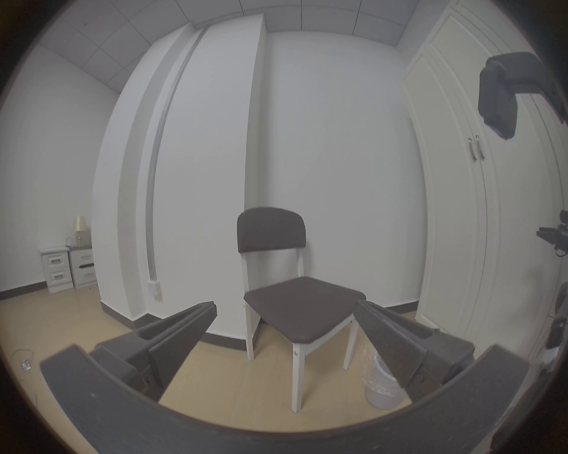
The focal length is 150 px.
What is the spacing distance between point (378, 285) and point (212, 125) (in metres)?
1.48

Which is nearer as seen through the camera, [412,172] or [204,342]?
[204,342]

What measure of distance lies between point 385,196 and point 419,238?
44.3 cm

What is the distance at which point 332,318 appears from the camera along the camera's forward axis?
0.41m

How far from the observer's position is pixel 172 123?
0.74 metres

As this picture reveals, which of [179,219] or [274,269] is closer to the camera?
[179,219]

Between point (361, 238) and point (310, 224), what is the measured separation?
0.36 meters

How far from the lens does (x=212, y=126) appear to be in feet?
2.36

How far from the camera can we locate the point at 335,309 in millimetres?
458

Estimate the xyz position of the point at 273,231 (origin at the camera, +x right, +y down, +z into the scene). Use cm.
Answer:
(-4.6, 2.2, 71.2)

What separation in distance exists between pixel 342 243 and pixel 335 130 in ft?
2.60

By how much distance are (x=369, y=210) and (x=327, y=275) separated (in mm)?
516

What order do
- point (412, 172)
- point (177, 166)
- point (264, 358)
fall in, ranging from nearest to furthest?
point (264, 358) < point (177, 166) < point (412, 172)

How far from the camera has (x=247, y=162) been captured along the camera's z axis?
74.2 cm

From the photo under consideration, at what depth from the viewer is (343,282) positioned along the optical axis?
0.96m

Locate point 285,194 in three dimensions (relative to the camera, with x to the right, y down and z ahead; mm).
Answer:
(9, -209, 979)

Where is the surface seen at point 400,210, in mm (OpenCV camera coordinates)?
(834, -118, 929)

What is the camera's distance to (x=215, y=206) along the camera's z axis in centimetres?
72.0

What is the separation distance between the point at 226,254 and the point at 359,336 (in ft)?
3.15

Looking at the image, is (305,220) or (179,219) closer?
(179,219)

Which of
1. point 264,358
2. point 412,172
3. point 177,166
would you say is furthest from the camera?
point 412,172

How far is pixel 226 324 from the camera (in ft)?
2.39

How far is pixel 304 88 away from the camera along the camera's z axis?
962mm
